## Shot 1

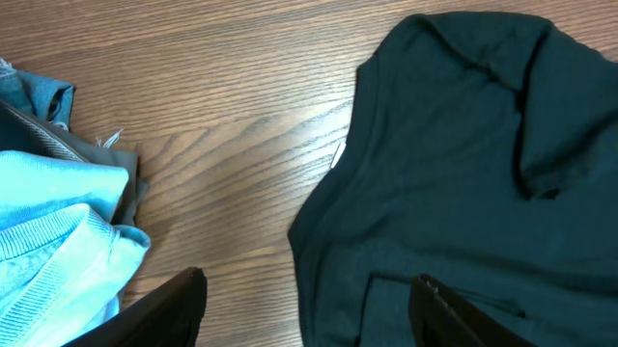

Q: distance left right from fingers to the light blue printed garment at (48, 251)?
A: left by 13.9 centimeters
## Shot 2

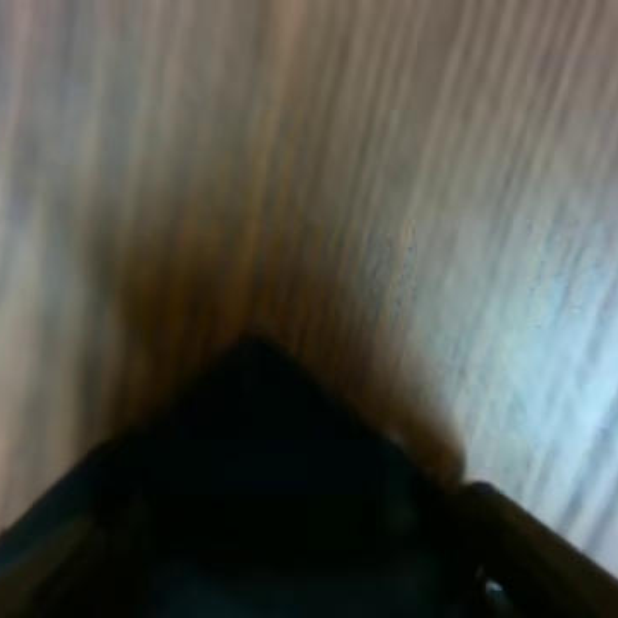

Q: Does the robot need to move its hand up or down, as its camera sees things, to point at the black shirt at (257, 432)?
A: up
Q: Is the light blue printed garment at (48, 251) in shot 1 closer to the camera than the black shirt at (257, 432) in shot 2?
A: no
